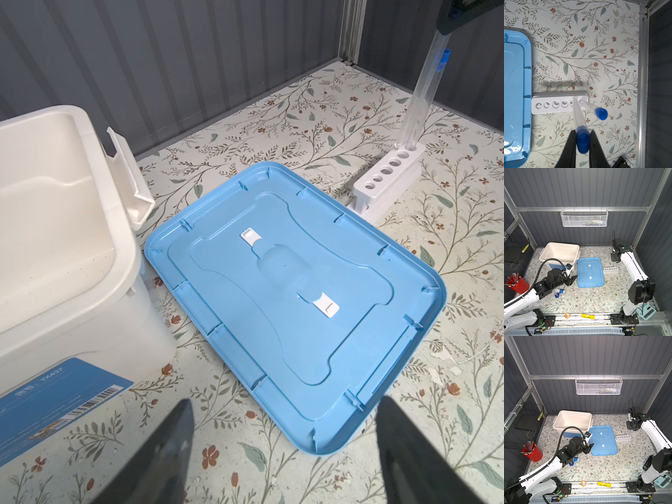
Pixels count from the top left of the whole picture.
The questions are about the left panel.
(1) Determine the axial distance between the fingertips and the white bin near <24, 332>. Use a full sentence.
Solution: The white bin near <24, 332> lies ahead of the gripper tips, along the gripper axis, by 57 mm.
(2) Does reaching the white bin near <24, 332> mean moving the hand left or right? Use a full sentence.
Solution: Relative to the gripper, the white bin near <24, 332> is on the left.
